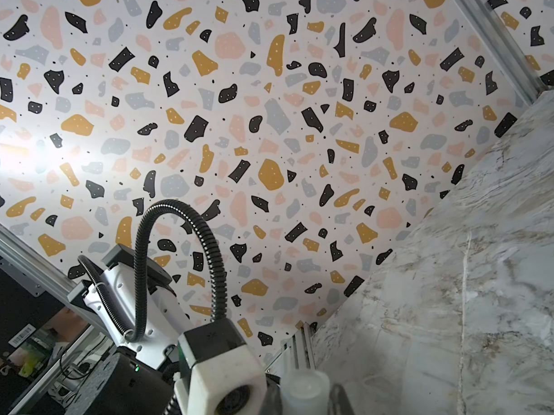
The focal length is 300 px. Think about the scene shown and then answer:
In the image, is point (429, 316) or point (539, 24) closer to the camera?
point (429, 316)

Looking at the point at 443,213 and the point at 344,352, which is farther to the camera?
the point at 443,213

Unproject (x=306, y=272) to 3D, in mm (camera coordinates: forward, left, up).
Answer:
(723, -75, -148)

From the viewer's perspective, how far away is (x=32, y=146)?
2.291 ft

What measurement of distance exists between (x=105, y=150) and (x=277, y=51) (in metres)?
0.42

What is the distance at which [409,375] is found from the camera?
37.9 cm

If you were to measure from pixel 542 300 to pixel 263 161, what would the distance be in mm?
544

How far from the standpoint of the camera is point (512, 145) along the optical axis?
1.829 ft

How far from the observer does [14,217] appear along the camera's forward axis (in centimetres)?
70.6

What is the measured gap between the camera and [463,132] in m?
0.68

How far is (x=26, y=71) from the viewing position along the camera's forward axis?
2.259 ft

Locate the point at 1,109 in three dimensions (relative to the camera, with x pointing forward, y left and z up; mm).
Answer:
(692, 558, 183)

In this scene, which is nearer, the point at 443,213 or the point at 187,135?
the point at 443,213

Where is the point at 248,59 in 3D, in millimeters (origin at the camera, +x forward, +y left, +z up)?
(680, 56, 294)

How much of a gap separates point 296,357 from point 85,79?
0.71 m

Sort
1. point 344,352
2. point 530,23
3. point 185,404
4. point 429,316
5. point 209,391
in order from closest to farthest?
point 209,391 → point 185,404 → point 429,316 → point 344,352 → point 530,23

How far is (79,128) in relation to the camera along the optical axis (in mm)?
697

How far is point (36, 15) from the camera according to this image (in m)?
0.68

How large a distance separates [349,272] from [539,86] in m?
0.57

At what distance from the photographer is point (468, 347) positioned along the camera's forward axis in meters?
0.34

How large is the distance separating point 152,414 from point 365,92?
662 millimetres

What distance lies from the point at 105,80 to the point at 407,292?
2.370ft

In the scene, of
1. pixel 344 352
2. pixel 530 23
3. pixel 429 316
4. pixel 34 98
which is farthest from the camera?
pixel 34 98
